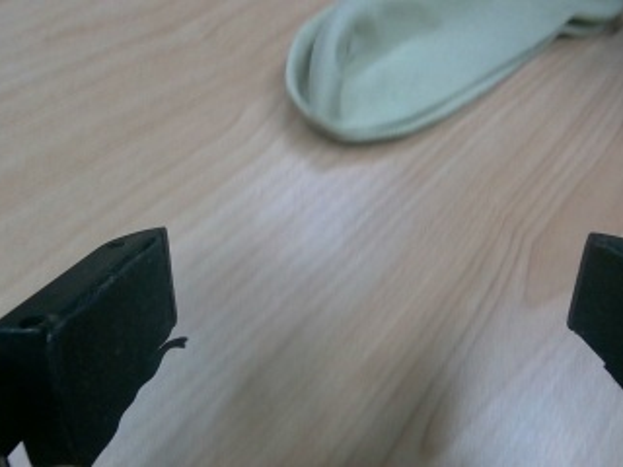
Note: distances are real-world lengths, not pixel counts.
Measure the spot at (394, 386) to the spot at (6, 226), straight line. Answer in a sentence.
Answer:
The distance is about 139 mm.
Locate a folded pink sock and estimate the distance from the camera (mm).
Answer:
I can't spot any folded pink sock.
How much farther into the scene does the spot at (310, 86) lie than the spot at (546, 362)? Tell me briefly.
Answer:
About 35 mm further away.
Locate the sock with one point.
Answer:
(427, 63)
